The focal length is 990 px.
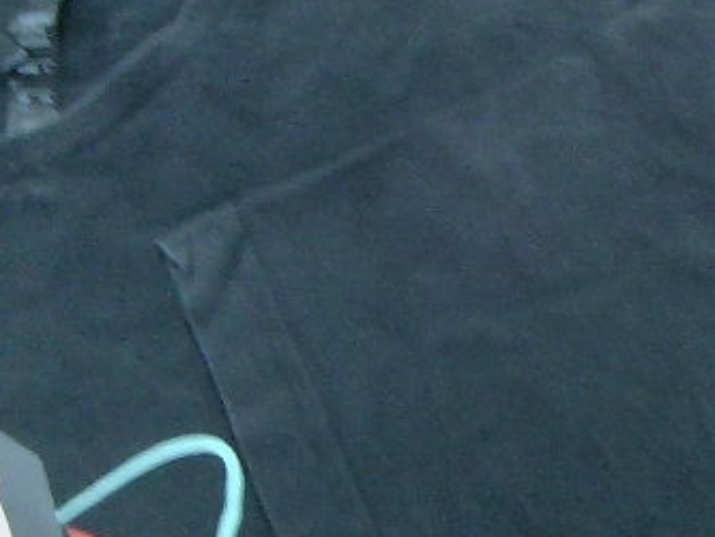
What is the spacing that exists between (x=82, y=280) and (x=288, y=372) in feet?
0.235

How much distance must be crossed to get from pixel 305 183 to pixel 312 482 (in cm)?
8.8

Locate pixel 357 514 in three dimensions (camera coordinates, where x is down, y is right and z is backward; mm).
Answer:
(65, 0, -270)

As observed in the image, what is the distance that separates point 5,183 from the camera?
12.65 inches

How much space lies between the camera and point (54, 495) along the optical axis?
292 millimetres

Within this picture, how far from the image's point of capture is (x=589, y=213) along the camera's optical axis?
282 mm

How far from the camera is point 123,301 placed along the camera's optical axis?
0.304m

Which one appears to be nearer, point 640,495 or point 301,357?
point 640,495

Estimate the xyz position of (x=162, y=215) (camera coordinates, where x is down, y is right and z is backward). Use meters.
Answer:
(-0.016, -0.059, -0.310)

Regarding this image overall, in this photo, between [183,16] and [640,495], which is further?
[183,16]

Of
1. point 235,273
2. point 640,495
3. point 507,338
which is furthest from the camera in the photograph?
point 235,273

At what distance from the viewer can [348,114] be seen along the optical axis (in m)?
0.307

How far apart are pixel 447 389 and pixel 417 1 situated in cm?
12.5

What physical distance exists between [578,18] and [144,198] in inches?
5.71

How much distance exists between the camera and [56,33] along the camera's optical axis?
333 millimetres

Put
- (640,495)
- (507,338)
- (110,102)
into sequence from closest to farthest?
(640,495) < (507,338) < (110,102)

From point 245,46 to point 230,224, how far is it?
0.198 feet

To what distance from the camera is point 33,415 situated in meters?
0.300

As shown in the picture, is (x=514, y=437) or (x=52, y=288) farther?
(x=52, y=288)

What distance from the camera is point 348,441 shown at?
0.277 m

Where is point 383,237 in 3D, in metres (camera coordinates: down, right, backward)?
(-0.009, 0.008, -0.294)

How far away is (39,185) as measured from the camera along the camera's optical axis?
31.9 cm
